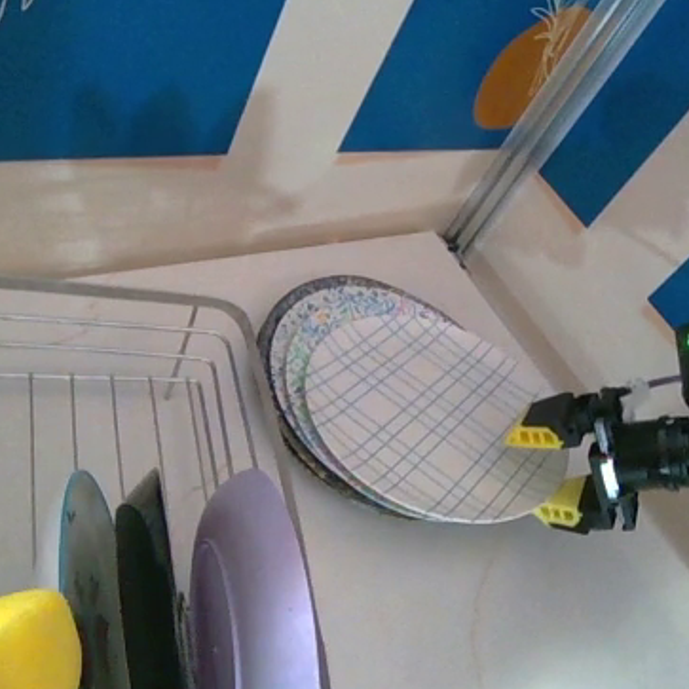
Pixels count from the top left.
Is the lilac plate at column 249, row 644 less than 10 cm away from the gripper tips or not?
no
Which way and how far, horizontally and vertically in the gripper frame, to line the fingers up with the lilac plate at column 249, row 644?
left by 7.0 cm / down by 20.6 cm
